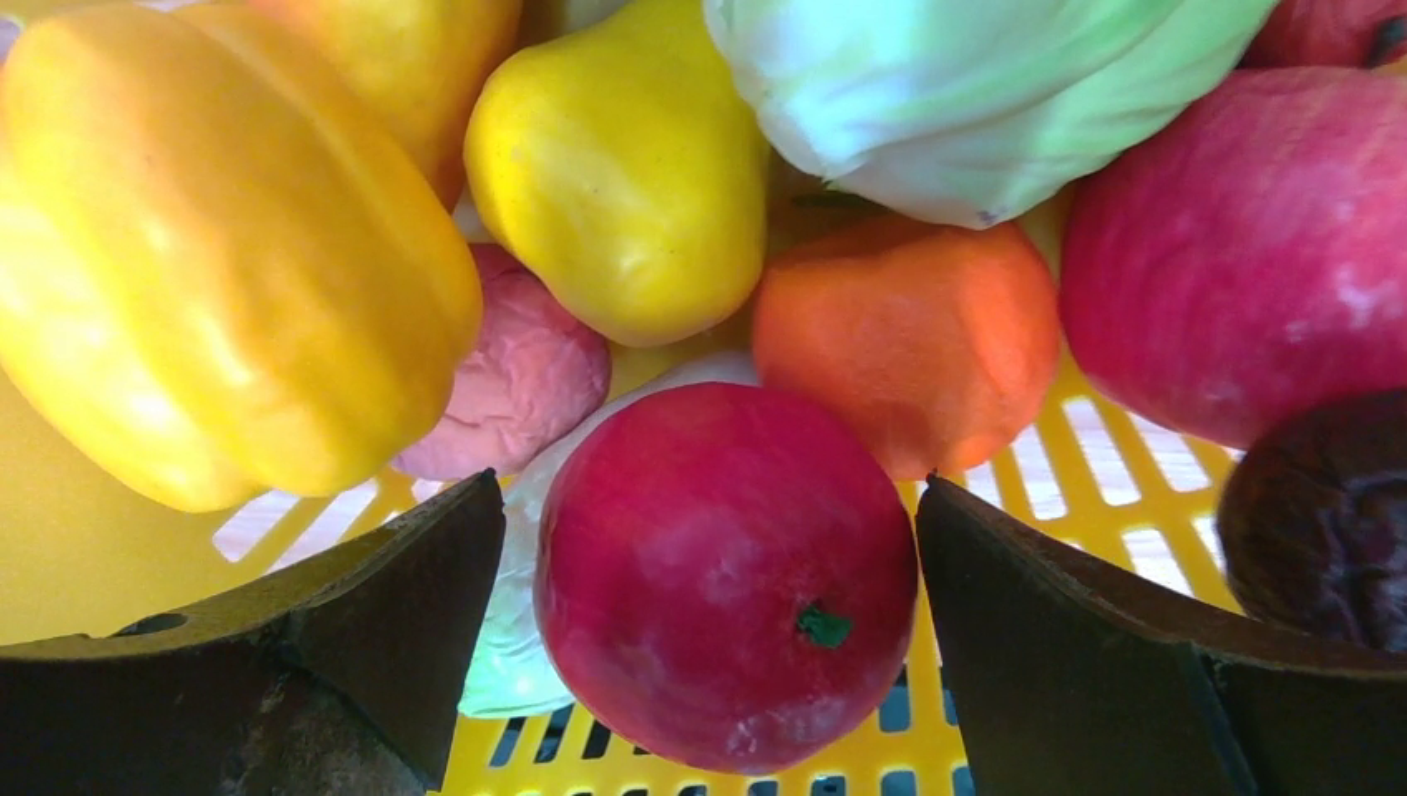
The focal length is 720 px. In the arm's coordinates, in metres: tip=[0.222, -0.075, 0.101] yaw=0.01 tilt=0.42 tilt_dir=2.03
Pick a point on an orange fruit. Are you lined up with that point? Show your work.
Orange fruit: at (905, 340)
Spot straight below the gripper: (709, 488)
Offset right in the picture ≈ 0.036 m
Offset up in the picture ≈ 0.030 m
Picture right, in the arm's axes = (cos(yaw), sin(yaw)) = (cos(0.01), sin(0.01)) = (1.000, 0.010)
Picture up, in the arm's axes = (-sin(yaw), cos(yaw)) = (-0.010, 1.000)
Move = offset right · picture right + offset up · picture up = 0.036 · (1.000, 0.010) + 0.030 · (-0.010, 1.000) = (0.036, 0.030) m
Target = tip + move = (0.222, -0.075) + (0.036, 0.030) = (0.258, -0.045) m
Distance to move = √(0.036² + 0.030²) = 0.047 m
Lined up (within 0.02 m)? 0.047 ≥ 0.02, so no
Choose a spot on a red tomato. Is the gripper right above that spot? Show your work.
Red tomato: at (725, 572)
Spot straight below the gripper: (709, 488)
Offset right in the picture ≈ 0.009 m
Offset up in the picture ≈ 0.008 m, ignoring height (the point only appears below the landing spot because of the viewpoint)
Picture right, in the arm's axes = (cos(yaw), sin(yaw)) = (cos(0.01), sin(0.01)) = (1.000, 0.010)
Picture up, in the arm's axes = (-sin(yaw), cos(yaw)) = (-0.010, 1.000)
Move = offset right · picture right + offset up · picture up = 0.009 · (1.000, 0.010) + 0.008 · (-0.010, 1.000) = (0.009, 0.008) m
Target = tip + move = (0.222, -0.075) + (0.009, 0.008) = (0.231, -0.067) m
Distance to move = √(0.009² + 0.008²) = 0.012 m
Lined up (within 0.02 m)? 0.012 < 0.02, so yes
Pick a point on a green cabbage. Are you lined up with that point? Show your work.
Green cabbage: at (981, 85)
Spot straight below the gripper: (709, 488)
Offset right in the picture ≈ 0.039 m
Offset up in the picture ≈ 0.080 m
Picture right, in the arm's axes = (cos(yaw), sin(yaw)) = (cos(0.01), sin(0.01)) = (1.000, 0.010)
Picture up, in the arm's axes = (-sin(yaw), cos(yaw)) = (-0.010, 1.000)
Move = offset right · picture right + offset up · picture up = 0.039 · (1.000, 0.010) + 0.080 · (-0.010, 1.000) = (0.038, 0.080) m
Target = tip + move = (0.222, -0.075) + (0.038, 0.080) = (0.260, 0.005) m
Distance to move = √(0.038² + 0.080²) = 0.089 m
Lined up (within 0.02 m)? 0.089 ≥ 0.02, so no
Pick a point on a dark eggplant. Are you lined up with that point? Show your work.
Dark eggplant: at (1319, 516)
Spot straight below the gripper: (709, 488)
Offset right in the picture ≈ 0.095 m
Offset up in the picture ≈ 0.026 m, ignoring height (the point only appears below the landing spot because of the viewpoint)
Picture right, in the arm's axes = (cos(yaw), sin(yaw)) = (cos(0.01), sin(0.01)) = (1.000, 0.010)
Picture up, in the arm's axes = (-sin(yaw), cos(yaw)) = (-0.010, 1.000)
Move = offset right · picture right + offset up · picture up = 0.095 · (1.000, 0.010) + 0.026 · (-0.010, 1.000) = (0.095, 0.027) m
Target = tip + move = (0.222, -0.075) + (0.095, 0.027) = (0.317, -0.048) m
Distance to move = √(0.095² + 0.027²) = 0.099 m
Lined up (within 0.02 m)? 0.099 ≥ 0.02, so no
